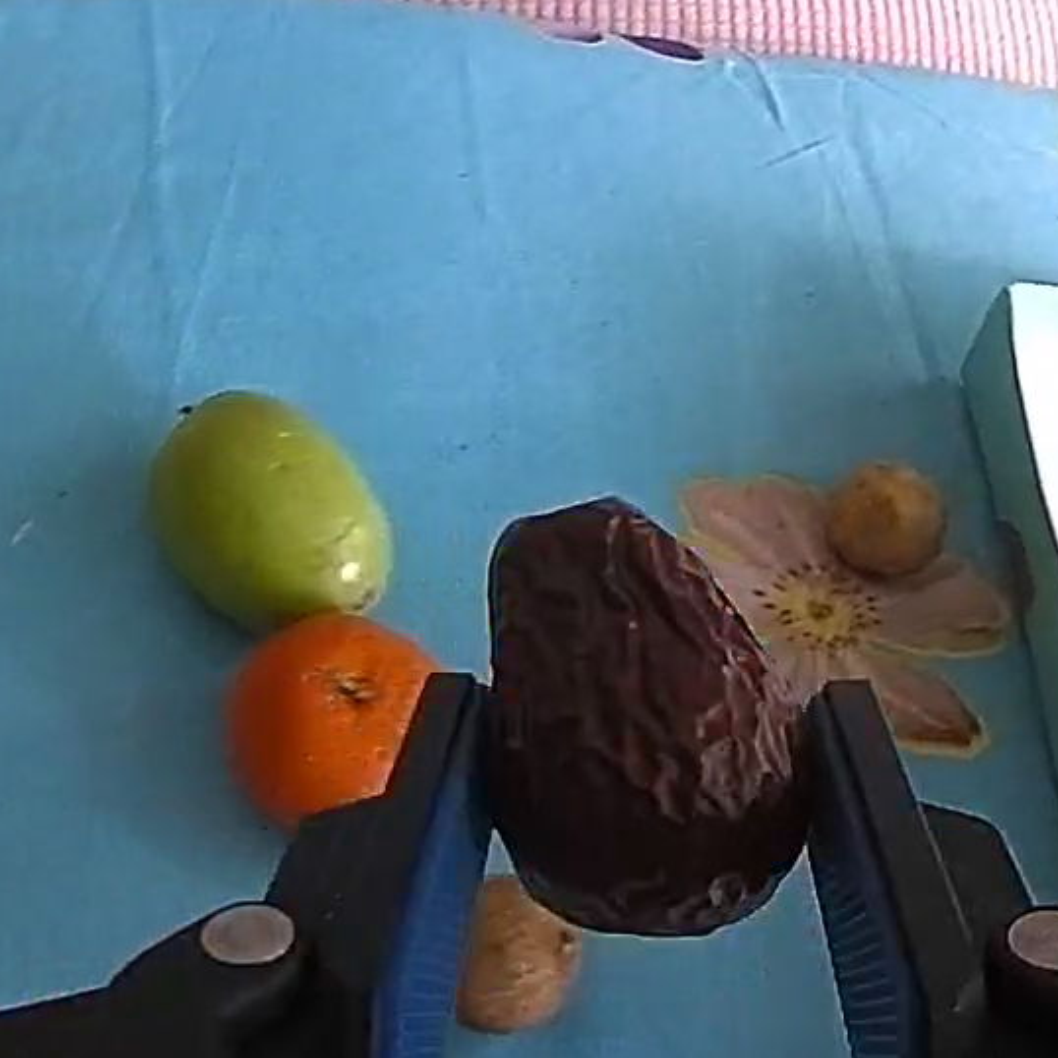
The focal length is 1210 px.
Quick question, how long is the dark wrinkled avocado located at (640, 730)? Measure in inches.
Somewhere around 1.7 inches.
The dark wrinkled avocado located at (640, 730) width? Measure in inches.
Somewhere near 1.2 inches.
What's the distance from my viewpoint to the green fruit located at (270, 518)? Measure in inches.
Around 8.1 inches.
